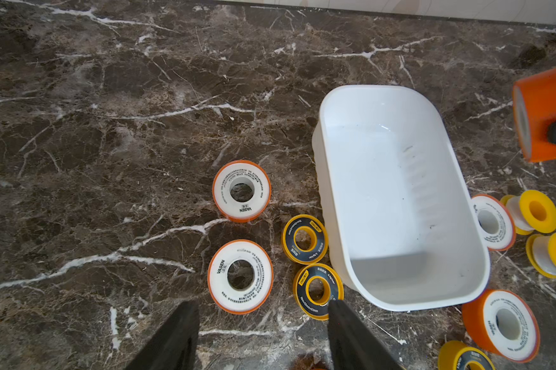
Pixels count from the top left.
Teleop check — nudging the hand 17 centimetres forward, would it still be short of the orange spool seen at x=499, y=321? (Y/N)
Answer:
N
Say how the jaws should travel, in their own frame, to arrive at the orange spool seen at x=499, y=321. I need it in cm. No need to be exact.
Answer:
29 centimetres right; 17 centimetres down; 10 centimetres forward
